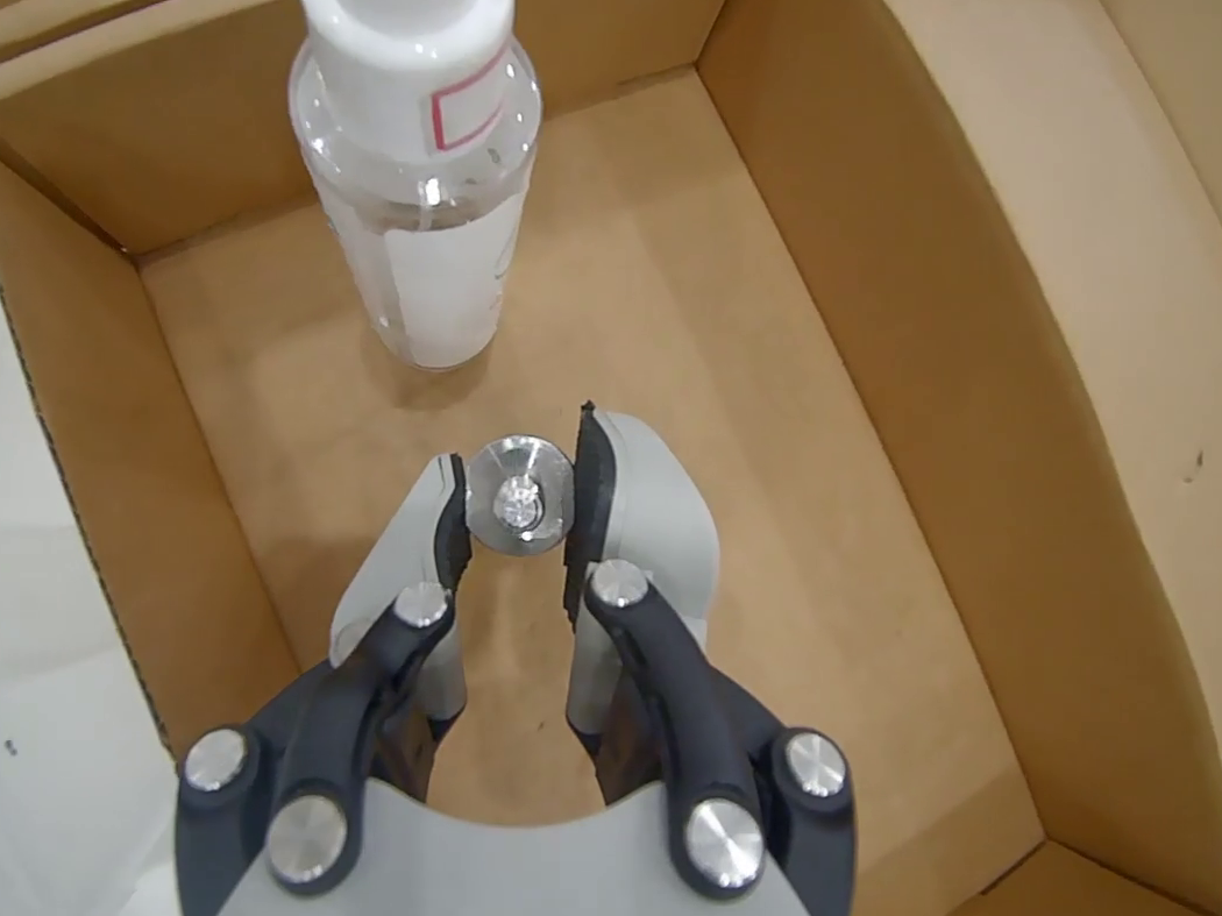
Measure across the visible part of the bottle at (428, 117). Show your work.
Actual size ≈ 3.8 cm
Edge pixels: (292, 117), (539, 117)
Size in the image = 539 - 292 = 247 px
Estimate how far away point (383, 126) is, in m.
0.074
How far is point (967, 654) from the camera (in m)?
0.187
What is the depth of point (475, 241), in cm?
9.9
